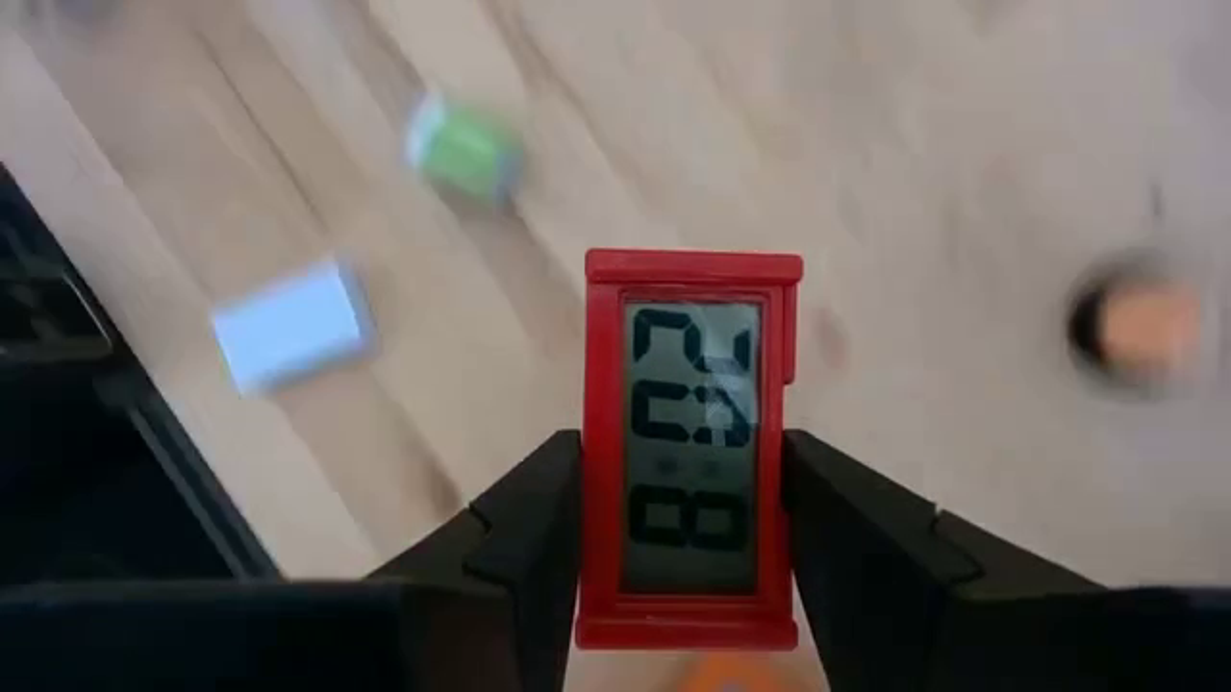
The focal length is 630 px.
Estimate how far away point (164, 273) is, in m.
0.28
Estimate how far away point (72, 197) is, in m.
0.28
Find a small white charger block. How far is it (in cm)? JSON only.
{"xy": [297, 327], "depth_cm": 25.4}
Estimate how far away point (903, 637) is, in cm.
6.5
